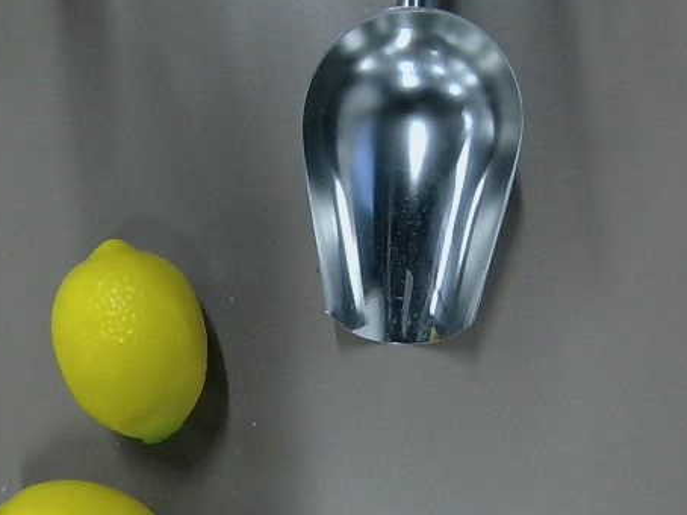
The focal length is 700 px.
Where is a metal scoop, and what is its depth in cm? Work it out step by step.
Pixel: (413, 106)
Opposite edges: (306, 156), (516, 156)
Size in pixels = 516 - 306 = 210 px
True size ≈ 9.5 cm
Distance = focal length × true size / size in pixels = 700 × 9.5 / 210 = 31.7 cm
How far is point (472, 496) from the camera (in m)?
0.351
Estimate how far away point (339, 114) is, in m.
0.312
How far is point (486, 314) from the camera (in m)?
0.350
